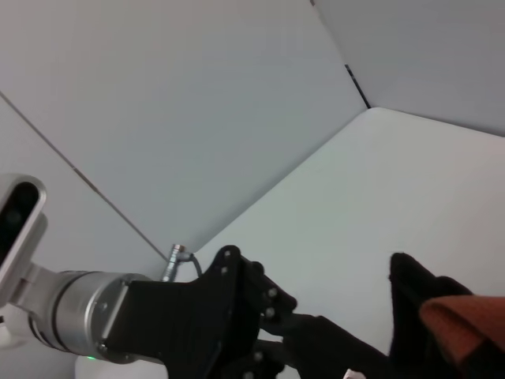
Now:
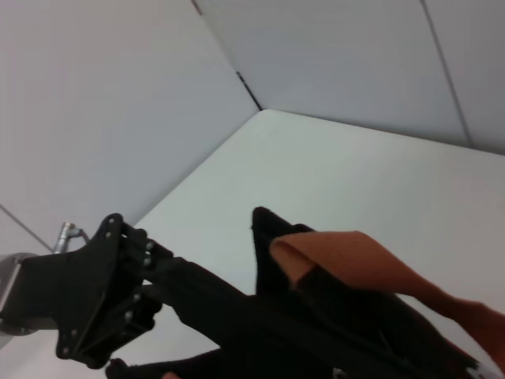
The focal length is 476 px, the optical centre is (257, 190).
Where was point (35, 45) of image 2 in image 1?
[144, 37]
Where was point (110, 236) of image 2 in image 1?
[227, 273]
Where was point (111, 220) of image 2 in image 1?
[227, 253]
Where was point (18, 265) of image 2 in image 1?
[125, 288]
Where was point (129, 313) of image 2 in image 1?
[249, 375]
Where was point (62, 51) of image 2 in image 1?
[170, 44]
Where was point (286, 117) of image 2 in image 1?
[398, 117]
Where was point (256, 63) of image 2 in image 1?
[369, 57]
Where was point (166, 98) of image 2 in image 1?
[269, 93]
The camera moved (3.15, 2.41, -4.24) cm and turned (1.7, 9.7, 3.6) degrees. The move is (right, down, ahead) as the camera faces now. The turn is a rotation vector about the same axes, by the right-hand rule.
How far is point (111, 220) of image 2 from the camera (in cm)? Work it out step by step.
Match in image 1: (227, 253)
Lens distortion: small
Without the rotation = (227, 253) rotated by (-1.7, -9.7, -3.6) degrees = (149, 274)
Shift in y = 274 - 220 = 54 px
Pixels from centre = 274 - 190 = 84 px
Depth = (focal length * move down - pixels from centre * move ahead) / shift = (476 * 2.41 - 84 * (-4.24)) / 54 = (1147.16 - (-356.16)) / 54 = 1503.32 / 54 = 27.8 cm
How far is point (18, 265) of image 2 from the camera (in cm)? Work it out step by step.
Match in image 1: (125, 288)
Lens distortion: small
Without the rotation = (125, 288) rotated by (-1.7, -9.7, -3.6) degrees = (39, 321)
Shift in y = 321 - 265 = 56 px
Pixels from centre = 321 - 190 = 131 px
Depth = (focal length * move down - pixels from centre * move ahead) / shift = (476 * 2.41 - 131 * (-4.24)) / 56 = (1147.16 - (-555.44)) / 56 = 1702.6 / 56 = 30.4 cm
